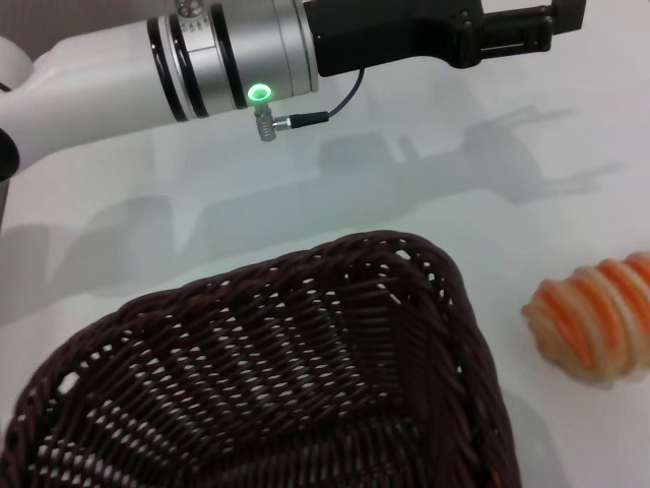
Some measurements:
**Question:** Is the point at (235, 260) set back farther from the camera than the bread located at (595, 322)? Return a boolean.
**Answer:** true

**Question:** The point at (632, 189) is how far from the camera? I need it in centimetres.
**Answer:** 44.8

**Question:** Checking: how far is the point at (139, 201) from my camera right now? I need it in centimetres.
**Answer:** 50.3

